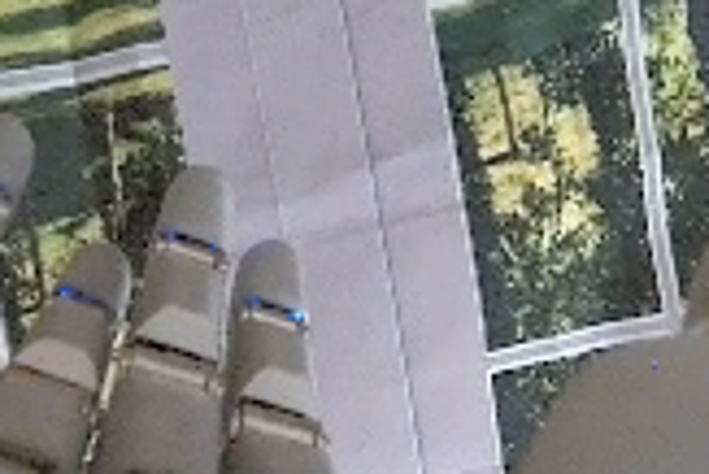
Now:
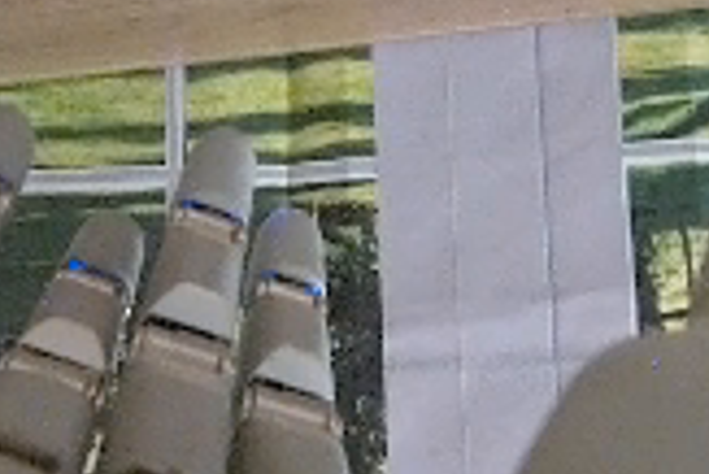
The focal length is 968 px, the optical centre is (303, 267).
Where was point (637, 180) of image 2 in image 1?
[444, 23]
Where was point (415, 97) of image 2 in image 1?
out of view
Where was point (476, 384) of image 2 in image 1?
[303, 265]
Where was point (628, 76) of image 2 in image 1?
out of view
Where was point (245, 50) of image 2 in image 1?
out of view
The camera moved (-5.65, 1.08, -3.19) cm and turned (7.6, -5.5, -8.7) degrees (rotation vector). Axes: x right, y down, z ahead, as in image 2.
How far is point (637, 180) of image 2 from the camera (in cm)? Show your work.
Match in image 1: (444, 23)
Lens distortion: small, but non-square pixels can throw off triangulation
Estimated depth ≈ 58.8 cm
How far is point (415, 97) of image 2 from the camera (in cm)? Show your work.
Match in image 1: out of view, so can't triangulate
Estimated depth ≈ 59.8 cm
